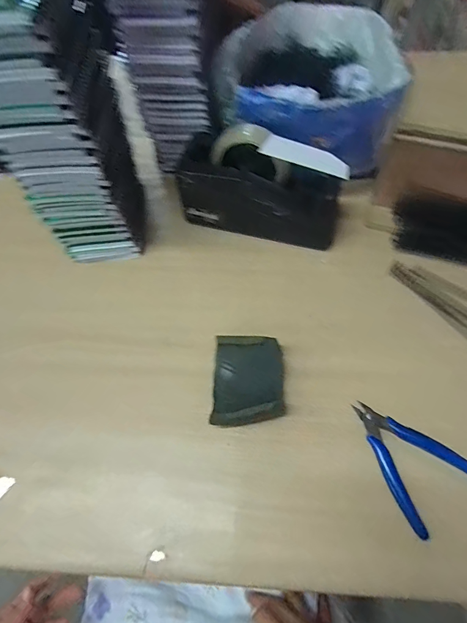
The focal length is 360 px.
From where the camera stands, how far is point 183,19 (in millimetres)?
366

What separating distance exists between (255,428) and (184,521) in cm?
10.9

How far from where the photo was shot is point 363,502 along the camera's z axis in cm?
33.5

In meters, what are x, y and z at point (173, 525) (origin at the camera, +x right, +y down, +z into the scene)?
(-0.055, 0.198, 0.337)

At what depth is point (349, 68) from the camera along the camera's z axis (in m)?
0.543

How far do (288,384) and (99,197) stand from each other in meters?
0.288

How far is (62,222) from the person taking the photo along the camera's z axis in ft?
1.401

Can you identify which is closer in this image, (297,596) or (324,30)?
(297,596)

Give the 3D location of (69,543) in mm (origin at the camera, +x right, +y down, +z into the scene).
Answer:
(-152, 215, 336)

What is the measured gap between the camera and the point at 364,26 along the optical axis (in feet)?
1.686

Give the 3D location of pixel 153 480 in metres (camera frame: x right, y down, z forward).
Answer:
(-0.080, 0.168, 0.361)

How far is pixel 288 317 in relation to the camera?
1.427 ft

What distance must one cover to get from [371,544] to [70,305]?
1.574 feet

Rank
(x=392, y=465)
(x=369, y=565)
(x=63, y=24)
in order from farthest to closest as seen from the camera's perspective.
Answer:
1. (x=392, y=465)
2. (x=369, y=565)
3. (x=63, y=24)

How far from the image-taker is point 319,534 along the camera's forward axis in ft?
1.070

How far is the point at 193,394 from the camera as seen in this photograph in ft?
1.313

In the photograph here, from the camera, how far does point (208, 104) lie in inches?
17.55

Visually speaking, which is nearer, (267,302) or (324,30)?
(267,302)

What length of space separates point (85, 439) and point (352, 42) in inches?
25.09

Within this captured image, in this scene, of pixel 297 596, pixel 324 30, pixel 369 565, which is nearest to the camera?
pixel 369 565

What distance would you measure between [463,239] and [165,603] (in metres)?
0.606

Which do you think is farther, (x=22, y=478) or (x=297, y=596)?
(x=297, y=596)

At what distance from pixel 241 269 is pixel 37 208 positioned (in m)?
0.243
